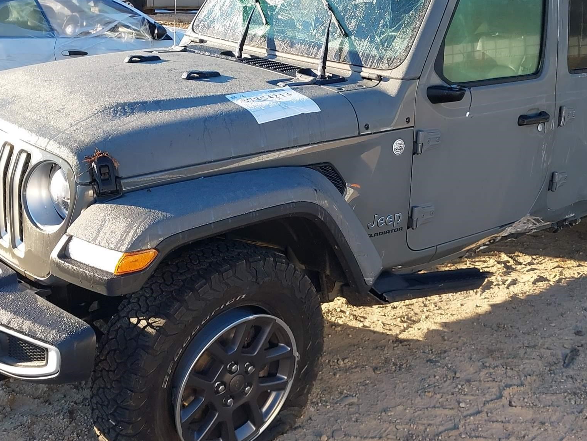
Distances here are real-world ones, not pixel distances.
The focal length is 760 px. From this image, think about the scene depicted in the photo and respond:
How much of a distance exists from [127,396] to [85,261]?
0.50m

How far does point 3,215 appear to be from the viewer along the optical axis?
9.82 feet

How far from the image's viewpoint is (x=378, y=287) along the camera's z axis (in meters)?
3.30

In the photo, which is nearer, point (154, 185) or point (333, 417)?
point (154, 185)

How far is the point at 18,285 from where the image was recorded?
278cm

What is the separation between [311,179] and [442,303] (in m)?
1.97

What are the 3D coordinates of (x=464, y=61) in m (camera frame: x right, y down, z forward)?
(0.81, -0.75, 3.53)

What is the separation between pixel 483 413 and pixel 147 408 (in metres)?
1.62

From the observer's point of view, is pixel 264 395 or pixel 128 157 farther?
pixel 264 395

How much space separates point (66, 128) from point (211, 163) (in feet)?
1.80

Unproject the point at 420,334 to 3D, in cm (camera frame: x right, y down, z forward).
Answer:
(71, 63, 424)

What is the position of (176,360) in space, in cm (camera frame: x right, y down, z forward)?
(-42, 50, 276)

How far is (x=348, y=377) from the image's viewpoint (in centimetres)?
378

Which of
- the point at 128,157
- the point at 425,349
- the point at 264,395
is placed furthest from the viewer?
the point at 425,349

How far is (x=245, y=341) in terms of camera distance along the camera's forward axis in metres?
3.02

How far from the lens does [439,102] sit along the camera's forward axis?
132 inches

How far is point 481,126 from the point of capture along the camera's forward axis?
11.8 ft

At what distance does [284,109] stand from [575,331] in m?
2.33

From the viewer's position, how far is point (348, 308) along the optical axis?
14.7 ft

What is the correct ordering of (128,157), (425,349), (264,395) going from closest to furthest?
(128,157) < (264,395) < (425,349)

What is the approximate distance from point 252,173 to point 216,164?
0.15 meters

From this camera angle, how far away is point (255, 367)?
9.87ft

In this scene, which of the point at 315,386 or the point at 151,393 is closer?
the point at 151,393
